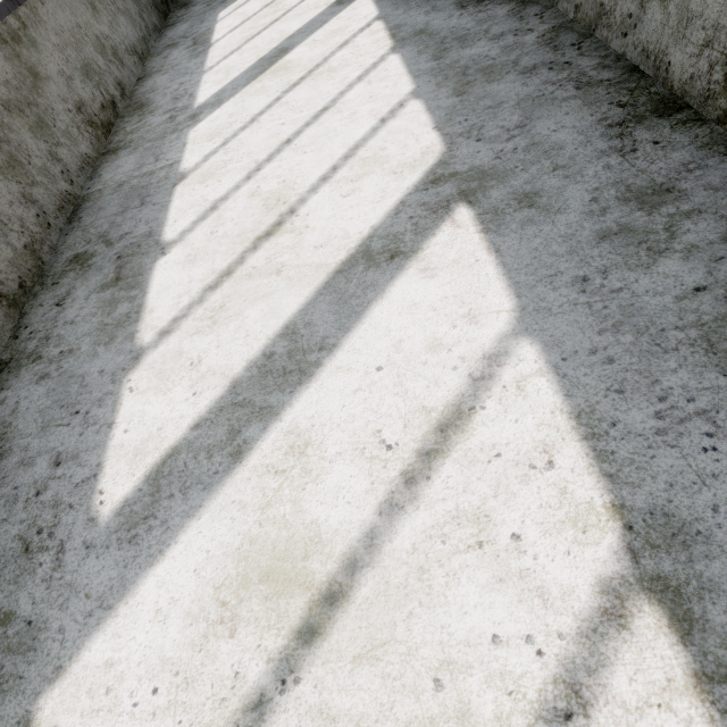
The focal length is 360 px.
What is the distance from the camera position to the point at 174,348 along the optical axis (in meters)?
1.58

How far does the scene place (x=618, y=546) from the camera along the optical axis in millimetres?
858

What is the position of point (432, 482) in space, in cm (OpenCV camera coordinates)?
(20, 34, 104)

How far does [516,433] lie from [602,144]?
1375 mm

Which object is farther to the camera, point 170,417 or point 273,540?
point 170,417

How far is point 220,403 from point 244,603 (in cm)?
66

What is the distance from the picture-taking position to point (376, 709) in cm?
82

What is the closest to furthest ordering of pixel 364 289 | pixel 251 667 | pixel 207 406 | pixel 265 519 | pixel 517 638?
pixel 517 638 → pixel 251 667 → pixel 265 519 → pixel 207 406 → pixel 364 289

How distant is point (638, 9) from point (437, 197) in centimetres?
128

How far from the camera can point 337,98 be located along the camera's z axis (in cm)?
239

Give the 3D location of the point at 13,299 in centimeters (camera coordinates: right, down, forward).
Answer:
(-193, -35, 200)

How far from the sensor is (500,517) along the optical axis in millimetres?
949

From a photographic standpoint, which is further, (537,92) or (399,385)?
(537,92)

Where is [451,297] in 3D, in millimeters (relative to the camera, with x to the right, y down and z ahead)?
(326, -246, 1348)

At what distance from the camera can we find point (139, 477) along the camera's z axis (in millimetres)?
1288

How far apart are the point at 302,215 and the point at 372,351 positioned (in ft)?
3.09

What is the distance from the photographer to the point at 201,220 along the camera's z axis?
2.05 m

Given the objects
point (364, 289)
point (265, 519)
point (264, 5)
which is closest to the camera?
point (265, 519)

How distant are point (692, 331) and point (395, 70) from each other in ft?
7.78

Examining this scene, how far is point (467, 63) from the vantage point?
2201mm

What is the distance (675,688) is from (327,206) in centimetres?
198

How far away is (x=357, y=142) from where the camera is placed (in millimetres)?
2055

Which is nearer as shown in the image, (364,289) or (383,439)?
(383,439)
